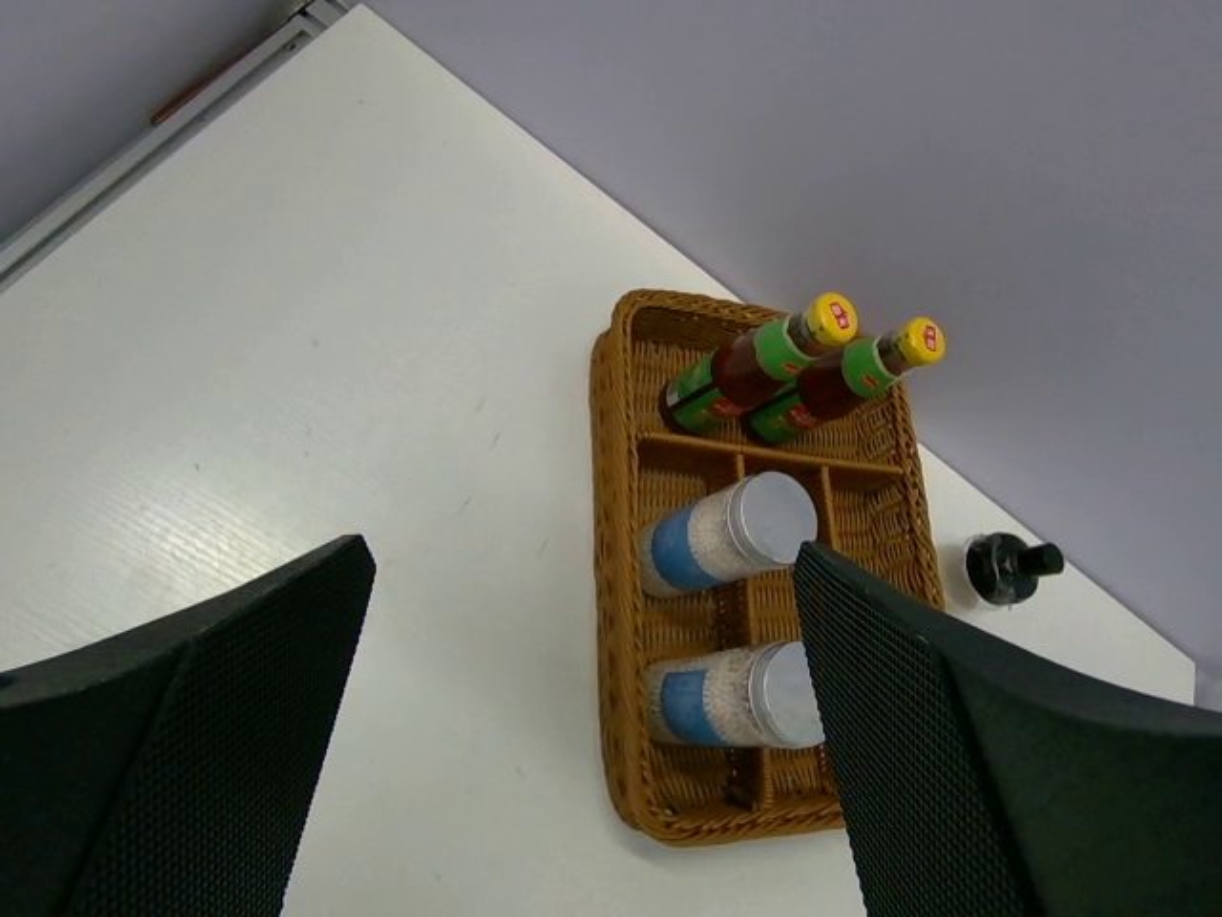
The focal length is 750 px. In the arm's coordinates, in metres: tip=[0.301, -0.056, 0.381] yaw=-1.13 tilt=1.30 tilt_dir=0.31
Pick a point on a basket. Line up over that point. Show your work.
Basket: at (623, 629)
Spot straight below the gripper: (347, 692)
Error right in the picture ≈ 0.165 m
Error up in the picture ≈ 0.044 m
Picture right, in the arm's axes = (cos(yaw), sin(yaw)) = (cos(-1.13), sin(-1.13)) = (0.427, -0.904)
Picture up, in the arm's axes = (-sin(yaw), cos(yaw)) = (0.904, 0.427)
Move = error right * picture right + error up * picture up = 0.165 * (0.427, -0.904) + 0.044 * (0.904, 0.427) = (0.110, -0.130) m
New position = tip + move = (0.301, -0.056) + (0.110, -0.130) = (0.411, -0.186) m
Length of the move = sqrt(0.110^2 + (-0.130)^2) = 0.170 m
Lined up before moving (within 0.02 m)? 0.170 >= 0.02, so no
